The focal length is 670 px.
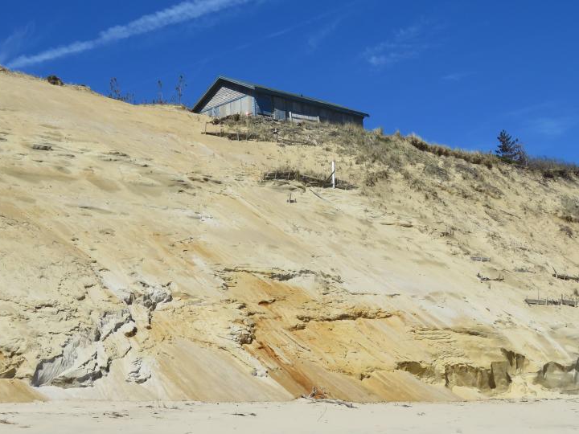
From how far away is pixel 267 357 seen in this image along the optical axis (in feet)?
35.6

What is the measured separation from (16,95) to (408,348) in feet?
44.7

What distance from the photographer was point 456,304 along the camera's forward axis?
1429 centimetres

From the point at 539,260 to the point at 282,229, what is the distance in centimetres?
830

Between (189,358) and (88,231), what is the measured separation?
11.6 feet

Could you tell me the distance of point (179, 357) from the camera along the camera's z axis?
10085 mm

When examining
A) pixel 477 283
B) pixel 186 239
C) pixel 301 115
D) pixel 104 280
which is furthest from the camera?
pixel 301 115

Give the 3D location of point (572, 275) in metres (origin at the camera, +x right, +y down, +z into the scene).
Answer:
(8.02, 1.66, 18.91)

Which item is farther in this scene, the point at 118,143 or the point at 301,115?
the point at 301,115

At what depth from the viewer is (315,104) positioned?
28620mm

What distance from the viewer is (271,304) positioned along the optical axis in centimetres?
1215

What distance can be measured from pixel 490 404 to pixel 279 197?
796 cm

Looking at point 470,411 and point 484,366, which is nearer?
point 470,411

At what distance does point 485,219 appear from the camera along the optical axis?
827 inches

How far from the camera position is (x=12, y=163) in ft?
46.4

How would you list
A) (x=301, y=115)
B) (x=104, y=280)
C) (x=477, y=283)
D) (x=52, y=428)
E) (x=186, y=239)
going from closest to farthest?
(x=52, y=428) → (x=104, y=280) → (x=186, y=239) → (x=477, y=283) → (x=301, y=115)

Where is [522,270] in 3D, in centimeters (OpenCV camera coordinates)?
(626, 144, 1796)

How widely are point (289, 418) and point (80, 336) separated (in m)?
3.22

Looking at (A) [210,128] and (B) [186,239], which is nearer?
(B) [186,239]

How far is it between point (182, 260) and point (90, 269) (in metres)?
1.86

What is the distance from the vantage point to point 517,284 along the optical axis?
55.1 ft

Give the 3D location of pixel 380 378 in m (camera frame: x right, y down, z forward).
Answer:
(1.58, 2.79, 11.61)

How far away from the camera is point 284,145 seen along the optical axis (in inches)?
877
